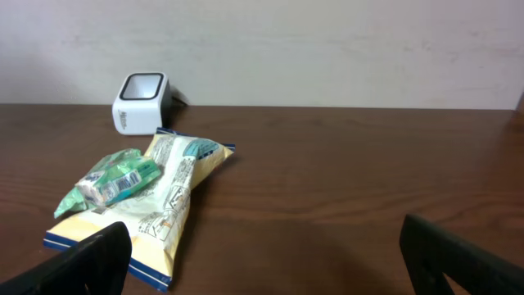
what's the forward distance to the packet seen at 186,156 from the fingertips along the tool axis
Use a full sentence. The approach depth from the fingertips to the packet seen at 186,156 is about 22.0 cm.
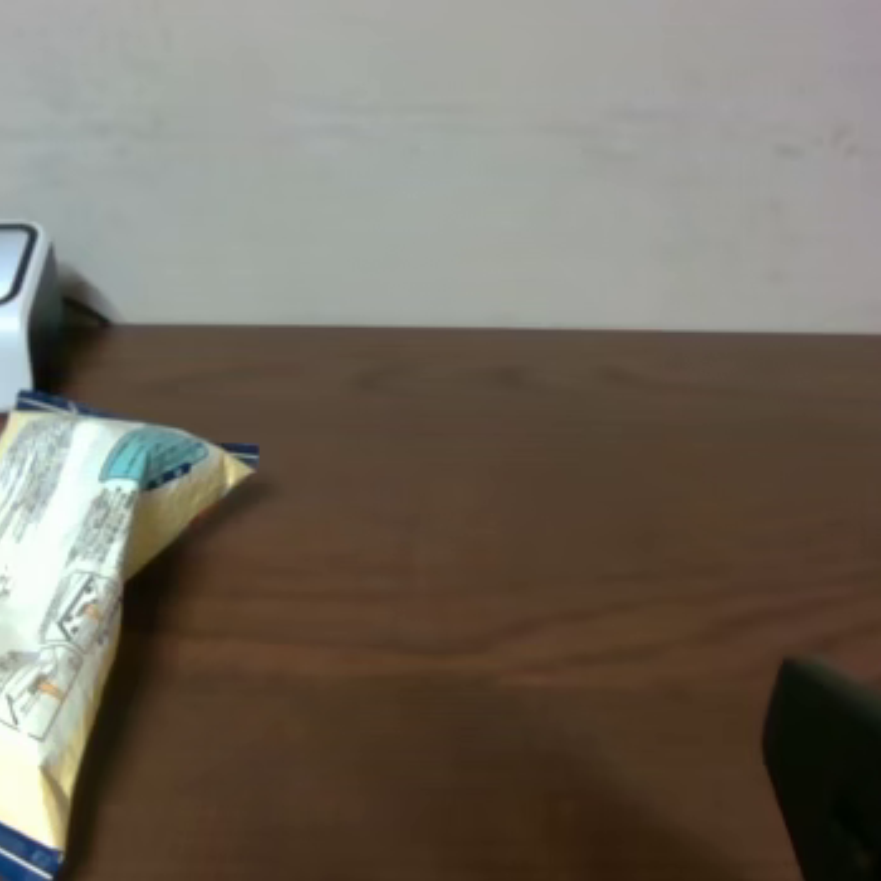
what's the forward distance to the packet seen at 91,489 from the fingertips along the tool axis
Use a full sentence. The approach depth from the fingertips to the packet seen at 91,489 is about 21.9 cm.
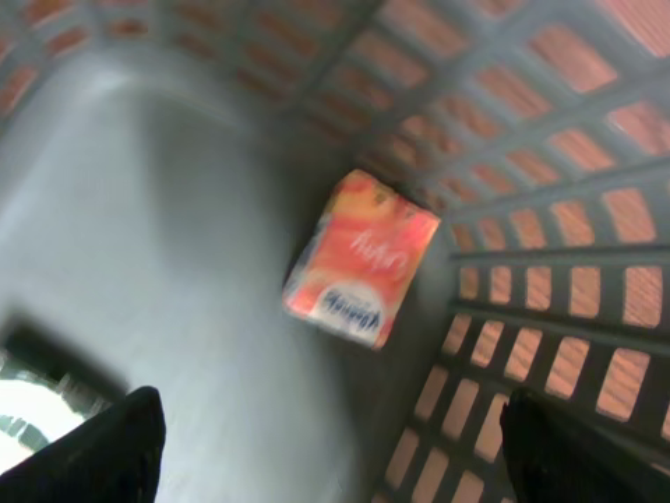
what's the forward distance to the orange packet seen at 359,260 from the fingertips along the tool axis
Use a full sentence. The approach depth from the fingertips to the orange packet seen at 359,260 is about 12.1 cm.
